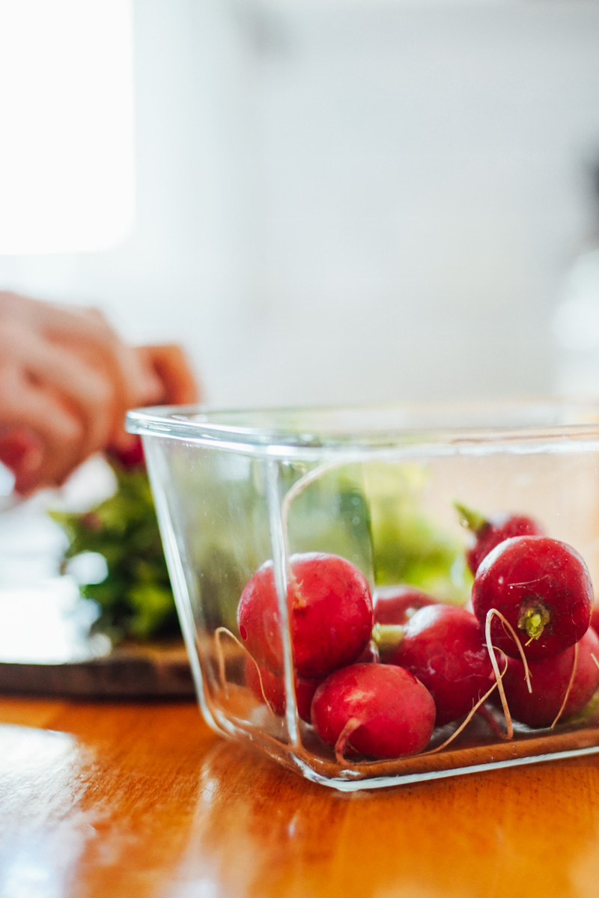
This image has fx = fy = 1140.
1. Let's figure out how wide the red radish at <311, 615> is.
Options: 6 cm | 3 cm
3 cm
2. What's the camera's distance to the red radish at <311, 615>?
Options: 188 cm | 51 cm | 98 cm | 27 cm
27 cm
